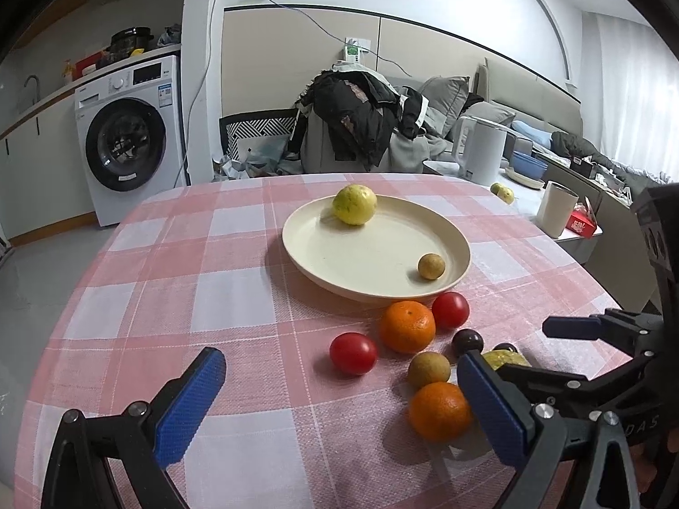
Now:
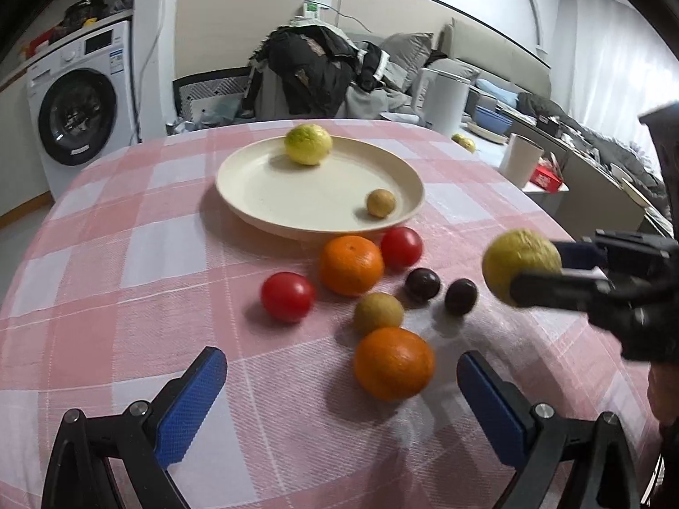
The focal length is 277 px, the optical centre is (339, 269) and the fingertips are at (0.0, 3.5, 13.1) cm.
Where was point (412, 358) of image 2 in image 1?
[457, 407]
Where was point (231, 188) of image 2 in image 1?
[295, 246]
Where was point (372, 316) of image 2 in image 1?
[425, 372]
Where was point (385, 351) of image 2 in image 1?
[435, 401]
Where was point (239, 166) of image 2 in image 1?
[300, 224]
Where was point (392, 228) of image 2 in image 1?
[442, 292]
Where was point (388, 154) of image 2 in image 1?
[436, 216]
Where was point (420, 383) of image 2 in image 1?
[463, 428]
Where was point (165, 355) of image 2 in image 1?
[237, 397]
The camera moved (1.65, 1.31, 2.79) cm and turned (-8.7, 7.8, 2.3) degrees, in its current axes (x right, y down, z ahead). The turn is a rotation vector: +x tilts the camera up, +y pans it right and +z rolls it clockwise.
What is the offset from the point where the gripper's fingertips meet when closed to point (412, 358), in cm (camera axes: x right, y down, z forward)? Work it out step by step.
Same point in image 1: (457, 407)
Lens distortion: too large to triangulate
Depth by eye ≈ 12.0 cm
Right of the camera ≈ 3.3 cm
Down from the camera ≈ 4.1 cm
Offset = (right, down, depth) - fingertips = (3.3, 4.1, 12.0) - (0.0, 3.5, 13.1) = (3.3, 0.6, -1.1) cm
Is that point where the fingertips would close? maybe
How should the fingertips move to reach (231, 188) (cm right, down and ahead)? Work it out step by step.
Same point in image 1: (295, 246)
Lens distortion: too large to triangulate
Depth by eye ≈ 23.6 cm
Right of the camera ≈ -10.1 cm
Down from the camera ≈ -7.5 cm
Offset = (right, down, depth) - fingertips = (-10.1, -7.5, 23.6) - (0.0, 3.5, 13.1) = (-10.1, -11.0, 10.5) cm
Is that point where the fingertips would close? no
